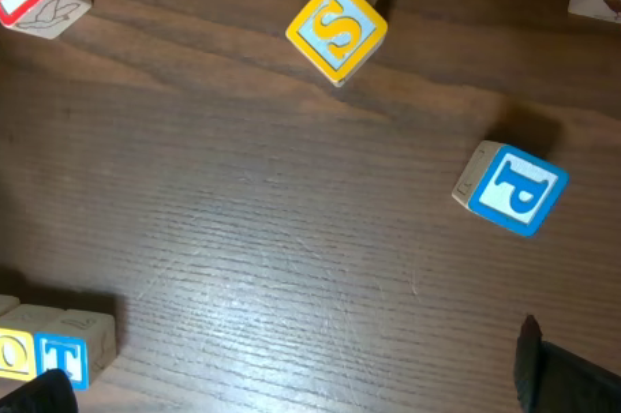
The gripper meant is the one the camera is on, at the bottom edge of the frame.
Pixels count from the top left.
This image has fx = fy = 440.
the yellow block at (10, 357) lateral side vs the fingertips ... Left.
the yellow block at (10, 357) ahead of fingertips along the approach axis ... 11.3 cm.
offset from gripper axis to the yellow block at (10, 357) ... Left: 14.7 cm; down: 8.8 cm.
